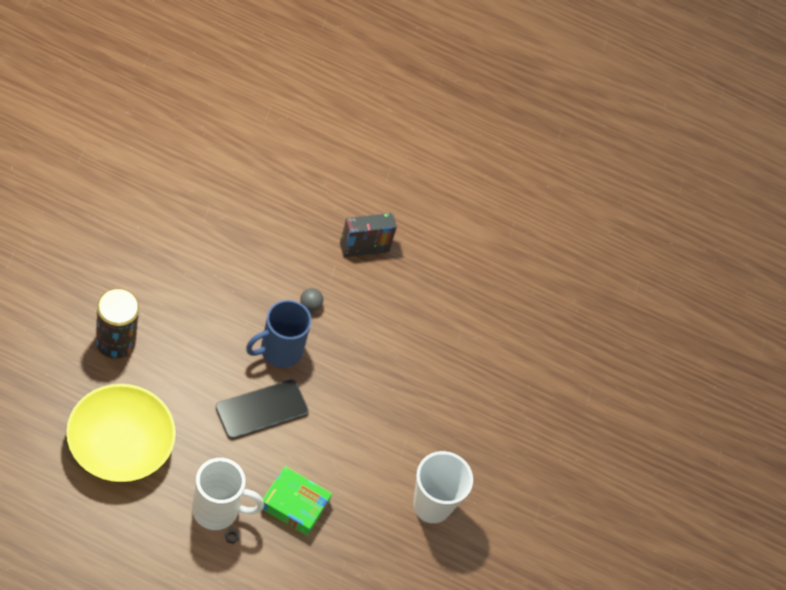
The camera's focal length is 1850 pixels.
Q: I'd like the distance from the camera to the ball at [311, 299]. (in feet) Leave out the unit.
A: 10.1
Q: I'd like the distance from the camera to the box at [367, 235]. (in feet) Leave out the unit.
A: 10.3
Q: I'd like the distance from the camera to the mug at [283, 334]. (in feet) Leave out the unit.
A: 10.1
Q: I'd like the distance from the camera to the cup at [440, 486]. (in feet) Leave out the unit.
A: 9.8
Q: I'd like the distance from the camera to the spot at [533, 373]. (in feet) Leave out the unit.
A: 10.3
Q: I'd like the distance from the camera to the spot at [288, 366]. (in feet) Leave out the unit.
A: 10.0
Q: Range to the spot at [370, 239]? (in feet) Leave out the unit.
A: 10.3
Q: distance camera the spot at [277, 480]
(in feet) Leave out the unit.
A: 9.6
